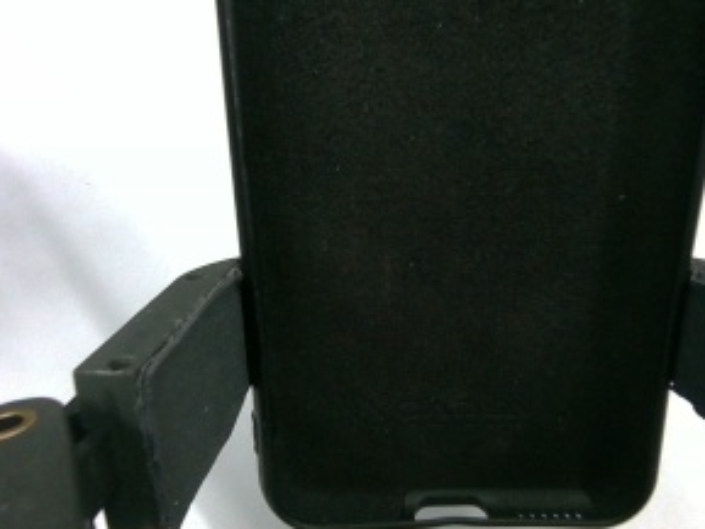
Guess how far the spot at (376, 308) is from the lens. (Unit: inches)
3.5 inches.
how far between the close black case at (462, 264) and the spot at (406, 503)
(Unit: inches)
1.6 inches.
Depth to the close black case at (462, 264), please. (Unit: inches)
3.4 inches.
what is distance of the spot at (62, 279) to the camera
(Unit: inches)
7.0 inches.
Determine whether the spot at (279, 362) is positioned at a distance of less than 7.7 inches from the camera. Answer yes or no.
Yes.
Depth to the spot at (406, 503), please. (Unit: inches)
3.5 inches.
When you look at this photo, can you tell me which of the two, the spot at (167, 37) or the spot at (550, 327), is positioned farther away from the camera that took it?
The spot at (167, 37).
